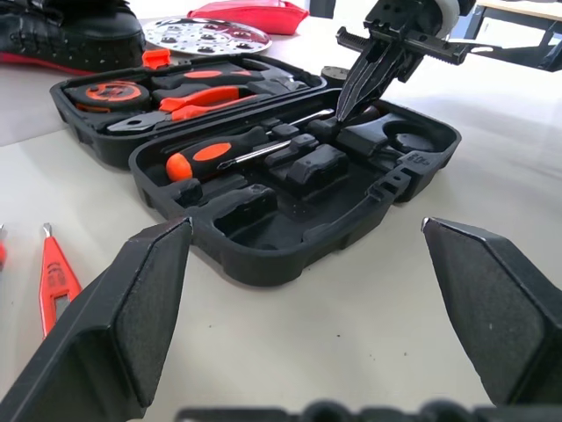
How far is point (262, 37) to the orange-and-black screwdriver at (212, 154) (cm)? 40.7
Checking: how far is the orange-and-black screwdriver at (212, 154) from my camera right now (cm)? 24.2
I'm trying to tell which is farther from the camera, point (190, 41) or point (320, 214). point (190, 41)
